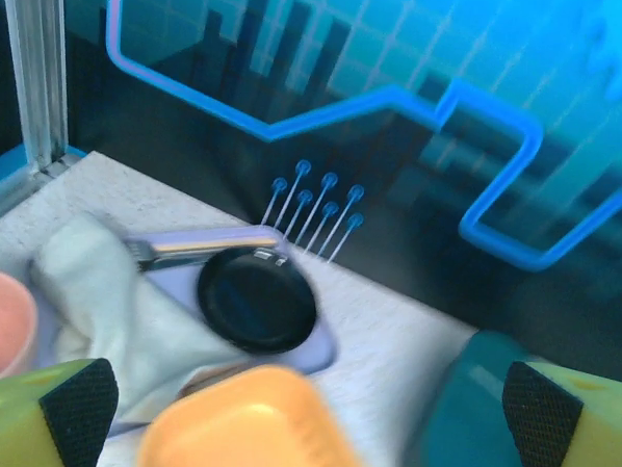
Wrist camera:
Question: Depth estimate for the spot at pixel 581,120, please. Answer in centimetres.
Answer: Looks like 40.0 centimetres.

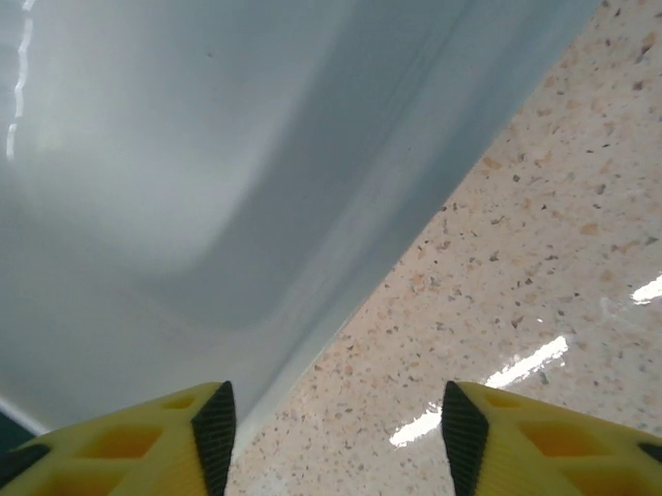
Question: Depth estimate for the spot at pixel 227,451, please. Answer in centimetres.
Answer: Looks like 8.7 centimetres.

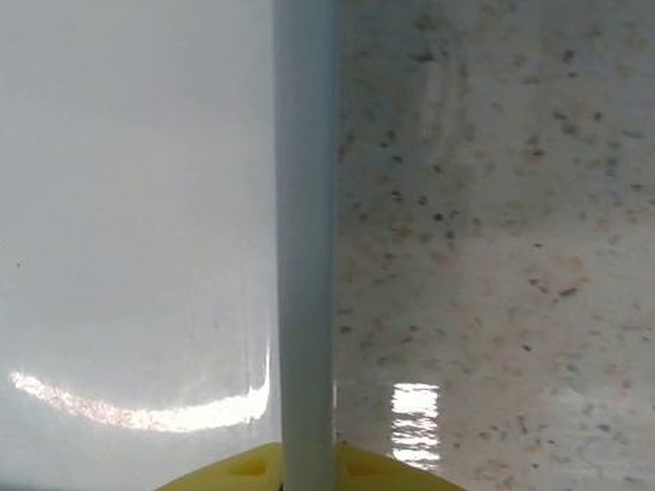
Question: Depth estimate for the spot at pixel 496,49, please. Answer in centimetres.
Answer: Looks like 11.0 centimetres.

